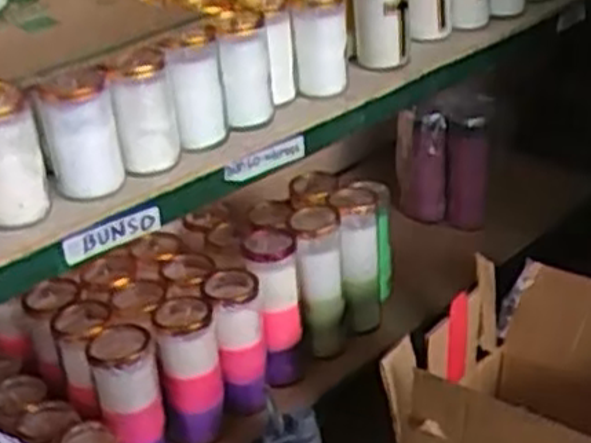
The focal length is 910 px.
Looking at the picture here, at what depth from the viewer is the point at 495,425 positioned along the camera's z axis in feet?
3.295

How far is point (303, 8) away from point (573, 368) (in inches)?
23.93

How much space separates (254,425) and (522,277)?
1.425ft

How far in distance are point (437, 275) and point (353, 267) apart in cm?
17.4

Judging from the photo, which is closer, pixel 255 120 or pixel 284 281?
pixel 255 120

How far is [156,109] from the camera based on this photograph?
937 mm

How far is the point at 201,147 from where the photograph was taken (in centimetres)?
100.2

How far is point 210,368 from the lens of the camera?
1175 mm

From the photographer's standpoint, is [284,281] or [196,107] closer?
[196,107]

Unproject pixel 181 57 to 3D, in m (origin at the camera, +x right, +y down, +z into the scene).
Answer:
(-0.124, -0.179, 1.000)

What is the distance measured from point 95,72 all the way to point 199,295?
1.261 ft

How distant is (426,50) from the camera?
1339 mm

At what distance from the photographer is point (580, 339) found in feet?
4.091

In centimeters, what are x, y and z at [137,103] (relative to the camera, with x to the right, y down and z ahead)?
(-15.6, -11.7, 91.6)

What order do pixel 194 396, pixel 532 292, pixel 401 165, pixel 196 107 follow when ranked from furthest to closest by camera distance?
pixel 401 165, pixel 532 292, pixel 194 396, pixel 196 107

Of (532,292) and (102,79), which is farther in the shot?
(532,292)

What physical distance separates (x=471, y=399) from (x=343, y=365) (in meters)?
0.333

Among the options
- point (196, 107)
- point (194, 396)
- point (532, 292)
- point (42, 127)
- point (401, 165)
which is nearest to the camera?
point (42, 127)

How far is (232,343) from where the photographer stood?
1192mm

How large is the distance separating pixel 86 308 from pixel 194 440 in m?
0.219

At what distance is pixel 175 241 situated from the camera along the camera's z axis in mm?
1364

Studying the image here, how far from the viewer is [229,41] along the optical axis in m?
1.025

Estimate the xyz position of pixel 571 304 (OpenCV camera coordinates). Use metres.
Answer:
(0.390, 0.118, 1.271)
